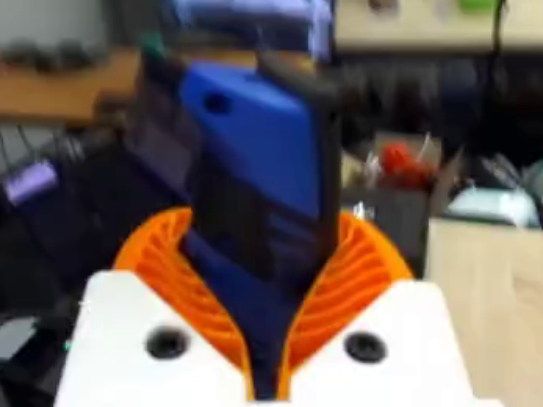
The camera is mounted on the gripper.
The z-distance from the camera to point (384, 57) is 206.1 centimeters.
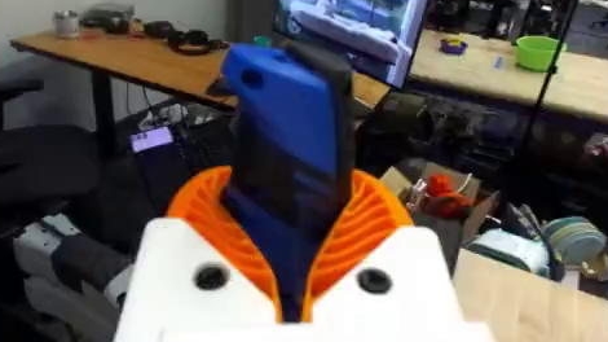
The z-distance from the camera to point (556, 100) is 197.5 centimeters.
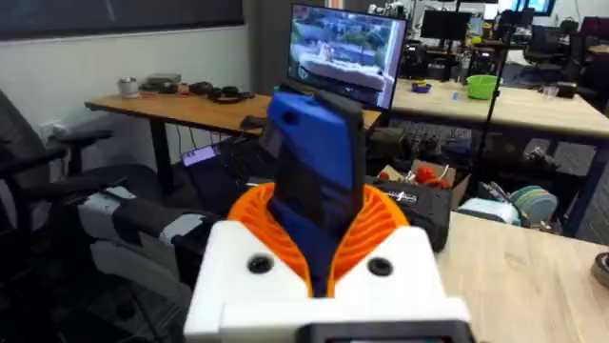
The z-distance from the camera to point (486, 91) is 221.5 centimeters.
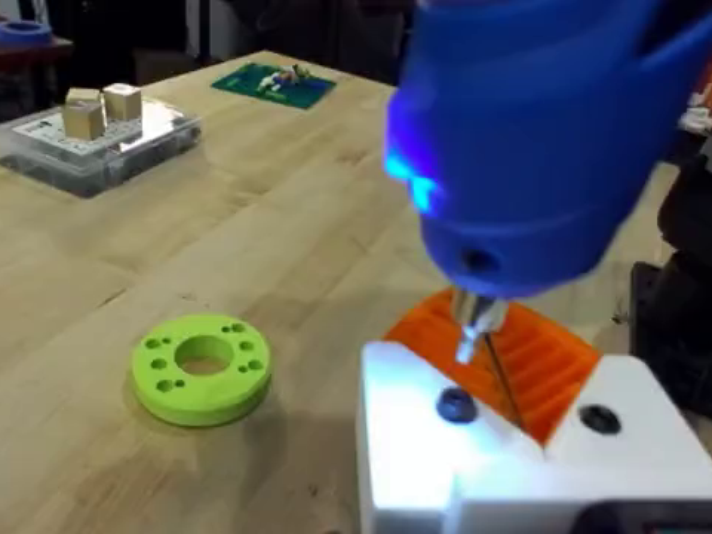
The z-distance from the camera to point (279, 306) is 43.4 centimeters.
